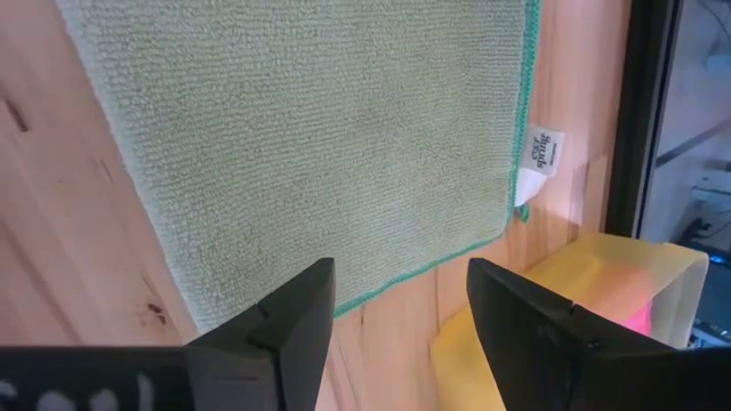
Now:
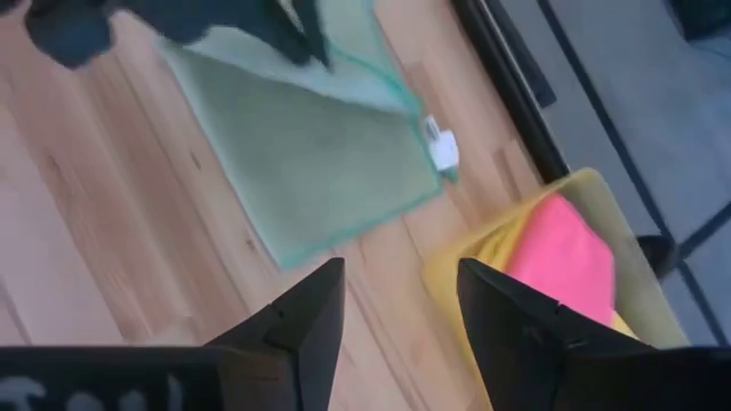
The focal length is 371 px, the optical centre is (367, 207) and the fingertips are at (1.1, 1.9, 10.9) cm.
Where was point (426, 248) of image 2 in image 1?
[451, 314]
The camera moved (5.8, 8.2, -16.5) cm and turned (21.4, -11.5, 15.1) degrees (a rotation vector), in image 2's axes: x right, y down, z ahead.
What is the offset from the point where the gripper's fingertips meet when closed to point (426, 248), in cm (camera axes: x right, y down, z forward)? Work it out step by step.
Match in image 1: (451, 314)
Lens distortion: small
Without the rotation = (451, 314) rotated by (-21.4, 11.5, -15.1) degrees = (617, 461)
Disparity in y = 461 - 248 = 213 px
Pixels from centre = 461 - 207 = 254 px
Depth = (focal length × move down - pixels from centre × move ahead) / disparity = (371 × 8.2 - 254 × (-16.5)) / 213 = (3042.2 - (-4191)) / 213 = 7233.2 / 213 = 34.0 cm
Right of the camera = (x - centre x) × depth / focal length = (426 - 367) × 34.0 / 371 = 5.4 cm
Down from the camera = (y - centre y) × depth / focal length = (248 - 207) × 34.0 / 371 = 3.8 cm
From the fingertips = (right, down, depth) - fingertips = (5.4, 3.8, 34.0) - (1.1, 1.9, 10.9) = (4.3, 1.9, 23.1) cm
Is that point where the fingertips would close? no
